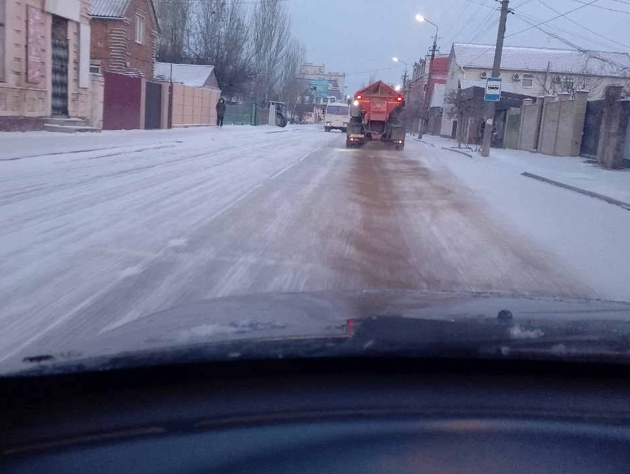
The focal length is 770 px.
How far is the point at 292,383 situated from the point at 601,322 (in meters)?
1.15

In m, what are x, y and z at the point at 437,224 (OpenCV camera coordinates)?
(1.66, -0.17, 10.52)

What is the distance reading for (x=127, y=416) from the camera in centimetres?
196

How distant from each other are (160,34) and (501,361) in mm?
63359

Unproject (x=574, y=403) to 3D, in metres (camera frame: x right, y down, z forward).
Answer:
(0.67, 0.43, 2.00)

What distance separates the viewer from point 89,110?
29.2 meters

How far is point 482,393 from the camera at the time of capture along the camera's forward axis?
2.05 meters

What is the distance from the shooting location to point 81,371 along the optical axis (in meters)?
2.12

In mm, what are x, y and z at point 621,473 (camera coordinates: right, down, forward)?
(687, 531, 1749)

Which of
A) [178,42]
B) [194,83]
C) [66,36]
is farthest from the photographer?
[178,42]

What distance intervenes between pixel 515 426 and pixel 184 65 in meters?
58.4

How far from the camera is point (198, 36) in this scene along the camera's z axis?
64887mm

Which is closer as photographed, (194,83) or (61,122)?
(61,122)

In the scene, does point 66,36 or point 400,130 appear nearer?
point 66,36

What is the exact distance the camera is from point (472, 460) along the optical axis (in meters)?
1.76

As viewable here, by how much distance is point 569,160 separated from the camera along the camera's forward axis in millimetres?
30955

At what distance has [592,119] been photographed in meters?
31.7

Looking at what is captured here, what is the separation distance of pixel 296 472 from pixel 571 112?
110 ft

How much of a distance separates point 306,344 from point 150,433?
53 centimetres

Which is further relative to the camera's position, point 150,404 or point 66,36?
point 66,36

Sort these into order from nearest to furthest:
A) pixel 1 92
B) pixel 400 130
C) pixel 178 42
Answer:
pixel 1 92 < pixel 400 130 < pixel 178 42

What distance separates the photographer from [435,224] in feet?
34.4

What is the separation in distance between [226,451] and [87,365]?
1.95 feet
